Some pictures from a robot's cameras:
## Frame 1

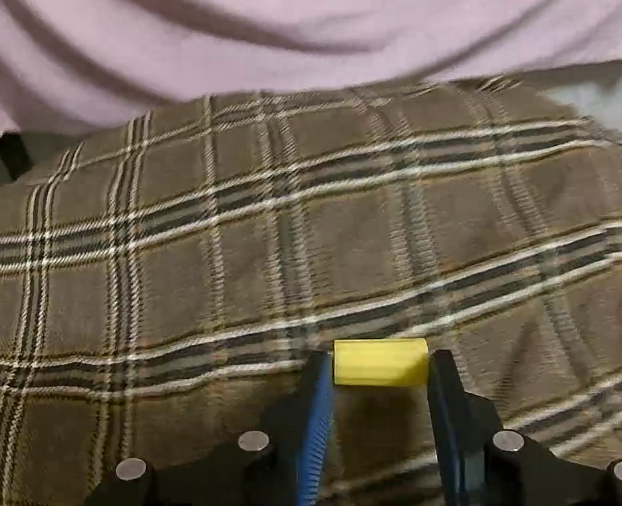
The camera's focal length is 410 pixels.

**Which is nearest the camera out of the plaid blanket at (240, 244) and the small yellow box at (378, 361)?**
The closer one is the small yellow box.

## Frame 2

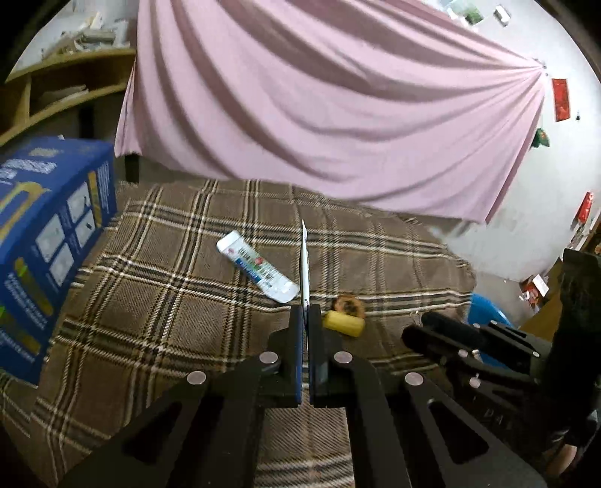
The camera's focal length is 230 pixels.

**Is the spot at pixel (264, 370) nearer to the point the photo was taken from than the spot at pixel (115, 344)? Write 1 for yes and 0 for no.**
1

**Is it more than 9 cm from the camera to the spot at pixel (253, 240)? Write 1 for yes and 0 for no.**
1

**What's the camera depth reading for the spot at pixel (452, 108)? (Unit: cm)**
That's 64.6 cm.

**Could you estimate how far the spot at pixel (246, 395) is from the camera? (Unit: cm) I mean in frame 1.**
The depth is 13.0 cm.

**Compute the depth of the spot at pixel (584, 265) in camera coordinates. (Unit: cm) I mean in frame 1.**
I'd estimate 14.3 cm.

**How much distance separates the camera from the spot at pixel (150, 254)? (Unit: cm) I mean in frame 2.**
Close to 15.8 cm.

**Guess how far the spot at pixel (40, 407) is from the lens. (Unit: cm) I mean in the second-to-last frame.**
That's 12.3 cm.

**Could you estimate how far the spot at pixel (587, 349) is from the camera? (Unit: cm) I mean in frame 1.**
The depth is 12.6 cm.

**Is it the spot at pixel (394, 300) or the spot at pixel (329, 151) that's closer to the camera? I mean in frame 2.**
Closer: the spot at pixel (394, 300)

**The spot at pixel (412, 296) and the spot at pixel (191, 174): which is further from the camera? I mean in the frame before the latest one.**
the spot at pixel (191, 174)

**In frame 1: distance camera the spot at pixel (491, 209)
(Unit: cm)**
Its depth is about 16.1 cm.

